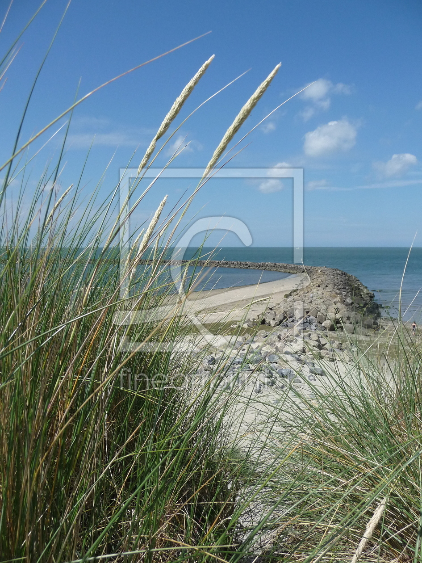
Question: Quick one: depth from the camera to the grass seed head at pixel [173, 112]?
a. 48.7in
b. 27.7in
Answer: b.

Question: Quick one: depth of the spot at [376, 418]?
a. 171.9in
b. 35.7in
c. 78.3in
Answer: b.

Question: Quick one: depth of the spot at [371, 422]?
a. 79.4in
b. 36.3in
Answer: b.

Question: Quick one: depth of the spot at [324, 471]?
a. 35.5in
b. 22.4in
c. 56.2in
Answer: a.

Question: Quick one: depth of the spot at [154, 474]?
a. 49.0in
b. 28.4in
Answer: b.

